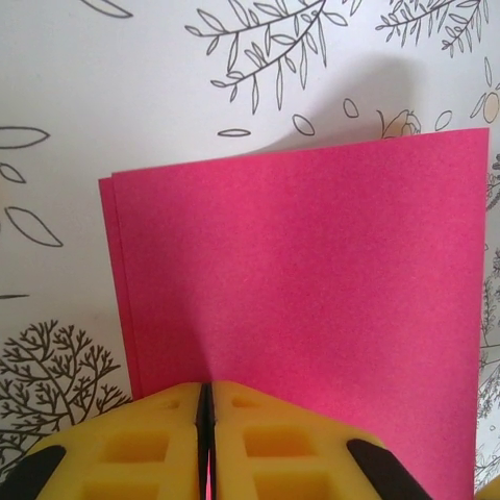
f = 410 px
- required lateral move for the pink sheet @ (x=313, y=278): Right.
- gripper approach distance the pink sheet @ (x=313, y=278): 1.3 centimetres.
